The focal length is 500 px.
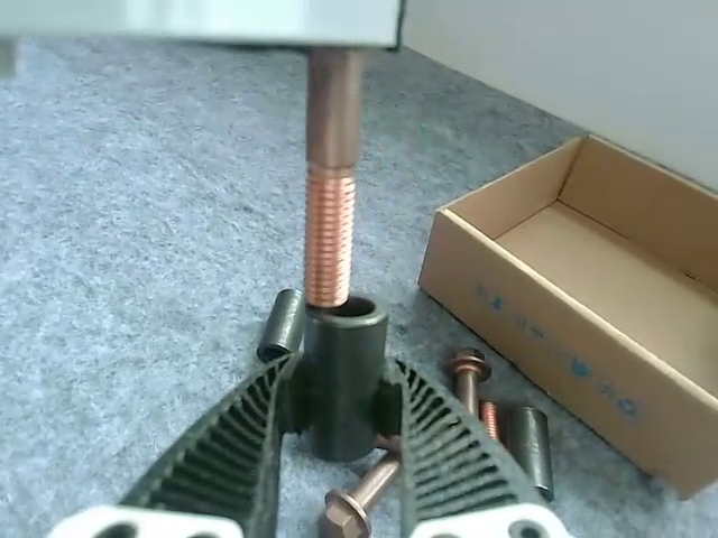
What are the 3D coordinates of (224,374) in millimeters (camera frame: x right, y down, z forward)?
(-65, 46, 223)

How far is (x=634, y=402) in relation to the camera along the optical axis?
7.77 inches

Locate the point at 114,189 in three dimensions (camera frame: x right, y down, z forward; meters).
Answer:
(-0.154, -0.048, 0.305)

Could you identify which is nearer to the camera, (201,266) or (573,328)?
(573,328)

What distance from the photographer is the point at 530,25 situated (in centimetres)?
43.5

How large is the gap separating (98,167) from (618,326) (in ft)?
1.054

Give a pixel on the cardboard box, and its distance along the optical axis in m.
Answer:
(527, 325), 0.222 m

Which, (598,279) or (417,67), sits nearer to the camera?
(598,279)

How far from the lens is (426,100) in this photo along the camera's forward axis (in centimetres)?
44.3

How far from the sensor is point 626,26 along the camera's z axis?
0.388 metres

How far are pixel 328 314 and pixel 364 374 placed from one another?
1.5 cm

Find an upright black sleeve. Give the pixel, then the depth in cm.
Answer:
[344, 371], 10.6 cm

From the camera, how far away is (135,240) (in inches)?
10.87

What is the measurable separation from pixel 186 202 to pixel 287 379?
0.741 feet

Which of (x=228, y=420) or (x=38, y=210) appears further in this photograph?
(x=38, y=210)

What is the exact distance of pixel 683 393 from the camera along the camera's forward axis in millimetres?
180

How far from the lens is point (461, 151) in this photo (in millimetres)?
386

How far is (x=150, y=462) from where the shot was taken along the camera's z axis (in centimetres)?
19.2

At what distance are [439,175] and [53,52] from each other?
0.345 metres
